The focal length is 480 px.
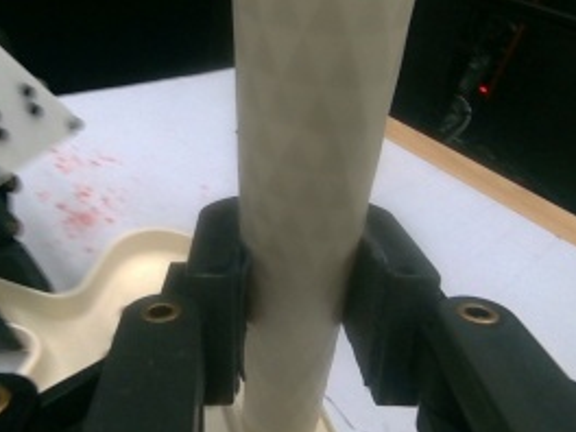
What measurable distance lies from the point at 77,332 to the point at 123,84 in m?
1.140

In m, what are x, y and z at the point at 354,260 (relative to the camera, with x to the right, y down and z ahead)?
(0.012, 0.008, 0.090)

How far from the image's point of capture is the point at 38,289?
23.6cm

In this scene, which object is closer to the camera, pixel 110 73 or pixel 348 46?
pixel 348 46

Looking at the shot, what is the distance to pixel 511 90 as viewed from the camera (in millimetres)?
1801

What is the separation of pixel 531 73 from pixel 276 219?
191.9 cm

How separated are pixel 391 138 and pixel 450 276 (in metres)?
0.244

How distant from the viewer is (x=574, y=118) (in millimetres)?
1619

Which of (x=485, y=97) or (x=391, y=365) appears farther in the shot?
(x=485, y=97)

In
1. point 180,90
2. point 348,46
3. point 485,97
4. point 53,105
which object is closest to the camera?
point 348,46

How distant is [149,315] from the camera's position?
0.228 ft

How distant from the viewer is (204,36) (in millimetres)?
1358

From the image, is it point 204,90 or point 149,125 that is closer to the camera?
point 149,125

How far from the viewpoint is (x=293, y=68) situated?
0.210ft

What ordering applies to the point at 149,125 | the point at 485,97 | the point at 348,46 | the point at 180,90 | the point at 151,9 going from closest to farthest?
the point at 348,46
the point at 149,125
the point at 180,90
the point at 151,9
the point at 485,97

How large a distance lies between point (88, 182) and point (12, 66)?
201 mm

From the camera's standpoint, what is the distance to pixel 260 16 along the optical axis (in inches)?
2.44

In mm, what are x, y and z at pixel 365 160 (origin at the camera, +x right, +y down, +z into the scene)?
(12, -9, 76)

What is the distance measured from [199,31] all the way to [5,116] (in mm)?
1295

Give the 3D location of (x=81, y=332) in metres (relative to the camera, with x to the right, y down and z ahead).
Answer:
(-0.110, 0.062, 0.244)

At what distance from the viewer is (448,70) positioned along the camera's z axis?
1.819 metres

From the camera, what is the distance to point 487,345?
0.065 metres

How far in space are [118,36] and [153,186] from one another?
96.8 cm
